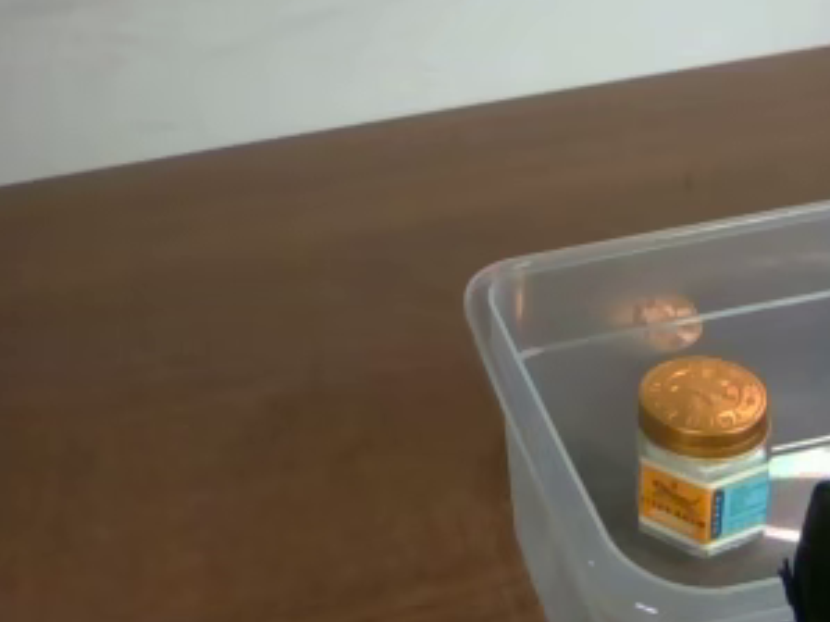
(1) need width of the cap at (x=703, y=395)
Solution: about 3.8 cm
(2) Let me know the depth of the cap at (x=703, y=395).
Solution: about 28.2 cm
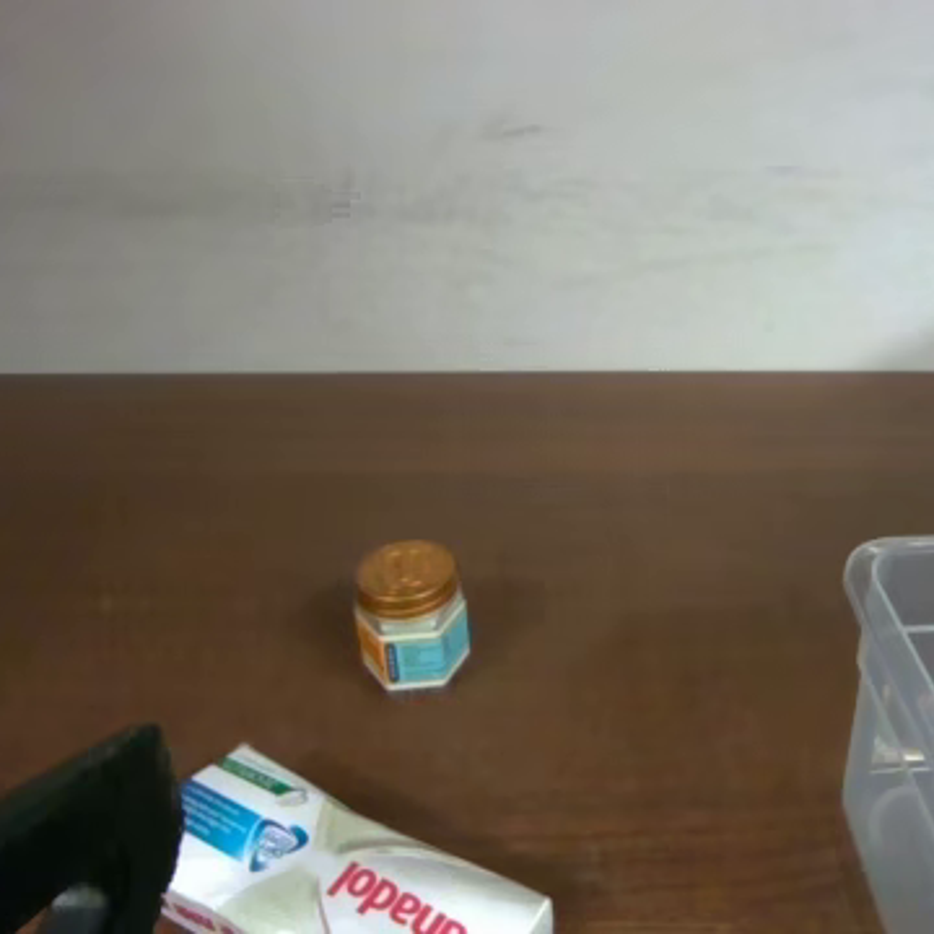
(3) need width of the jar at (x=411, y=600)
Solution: about 4.2 cm
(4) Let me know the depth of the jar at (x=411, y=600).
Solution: about 32.4 cm
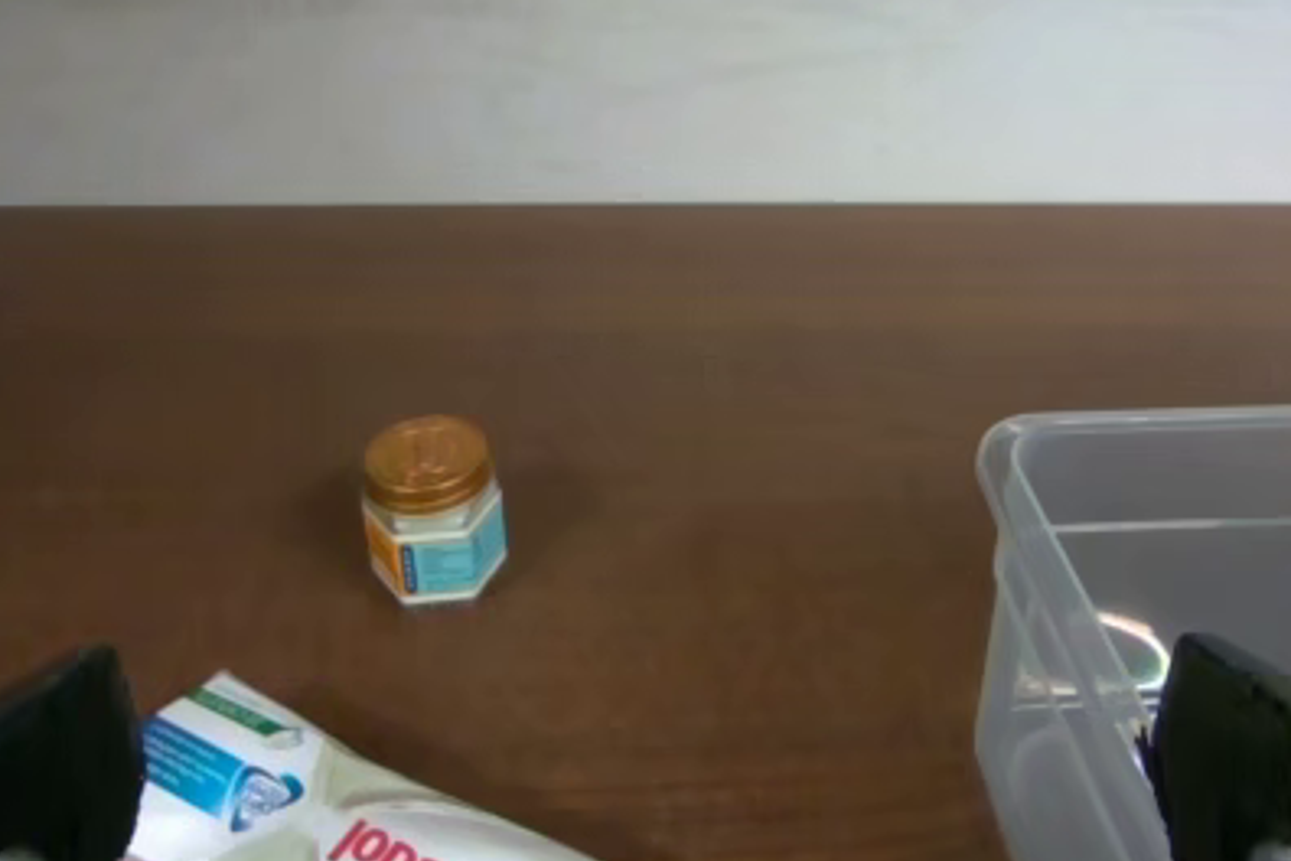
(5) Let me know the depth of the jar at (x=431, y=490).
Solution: about 32.4 cm
